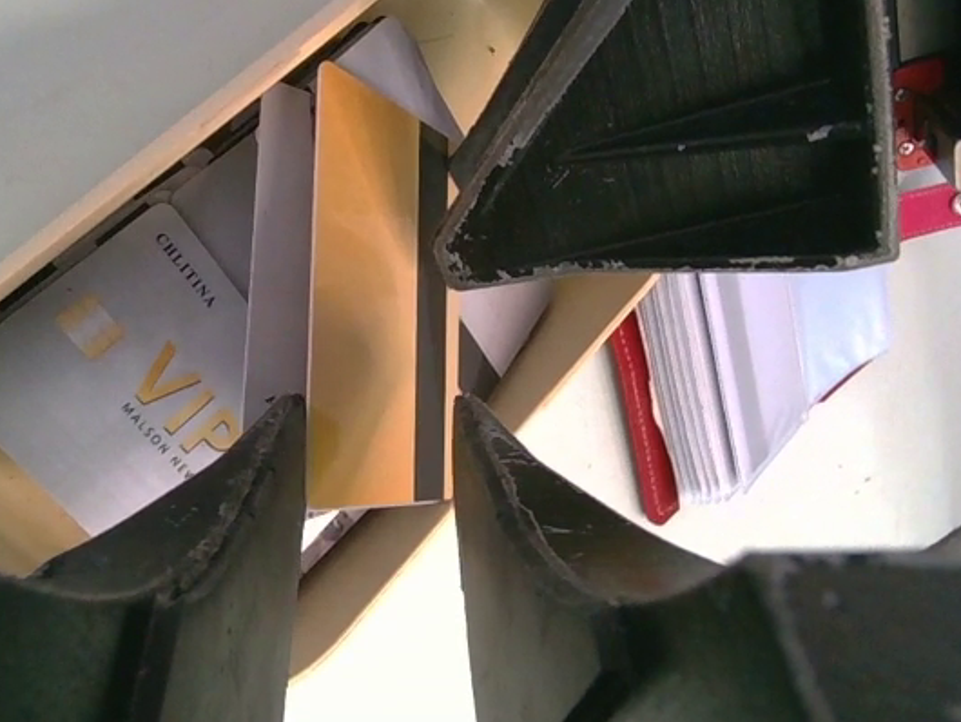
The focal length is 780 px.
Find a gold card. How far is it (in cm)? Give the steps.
Position in the image: (385, 307)
Edge pixels: (377, 505), (390, 102)
Apparent size = √((390 − 377)² + (505 − 102)²) = 403 px
Real size ≈ 8.5 cm
Distance = focal length × real size / apparent size = 780 × 8.5 / 403 = 16.5 cm
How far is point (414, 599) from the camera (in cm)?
23.0
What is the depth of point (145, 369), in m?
0.156
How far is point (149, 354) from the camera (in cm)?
15.6
